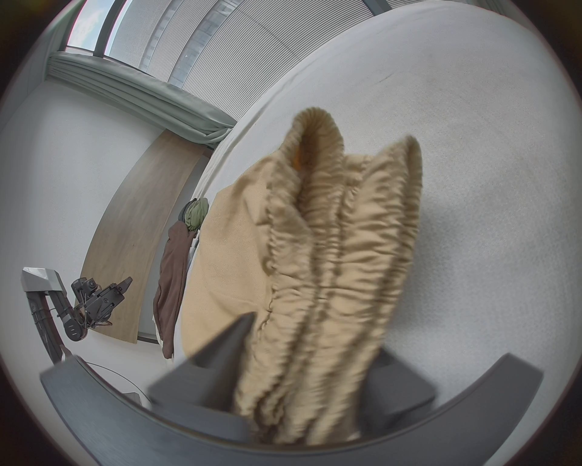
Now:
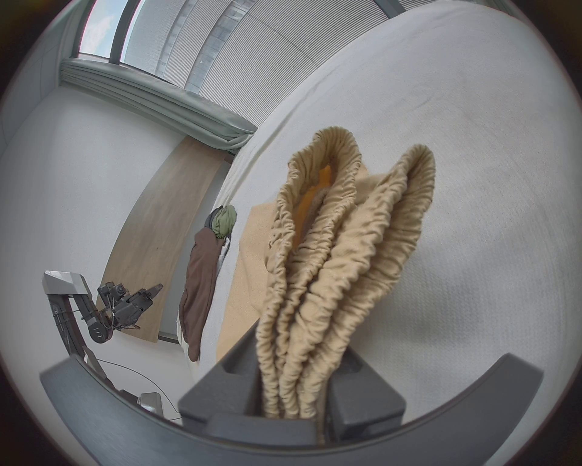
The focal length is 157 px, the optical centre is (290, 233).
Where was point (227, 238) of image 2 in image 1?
[198, 229]
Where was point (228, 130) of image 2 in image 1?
[207, 124]
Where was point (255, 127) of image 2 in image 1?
[235, 121]
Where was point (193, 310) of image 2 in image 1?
[166, 306]
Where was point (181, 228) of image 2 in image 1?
[157, 224]
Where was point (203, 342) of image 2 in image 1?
[175, 338]
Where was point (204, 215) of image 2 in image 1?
[179, 209]
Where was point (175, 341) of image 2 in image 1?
[155, 341]
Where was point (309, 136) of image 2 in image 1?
[278, 122]
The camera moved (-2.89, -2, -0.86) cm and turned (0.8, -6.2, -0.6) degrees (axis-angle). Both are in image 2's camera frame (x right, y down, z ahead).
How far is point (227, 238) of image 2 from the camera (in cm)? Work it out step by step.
Same point in image 1: (198, 229)
Lens distortion: too large to triangulate
Depth by eye ≈ 43.3 cm
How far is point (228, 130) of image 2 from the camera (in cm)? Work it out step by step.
Same point in image 1: (207, 124)
Lens distortion: too large to triangulate
Depth by eye ≈ 105.0 cm
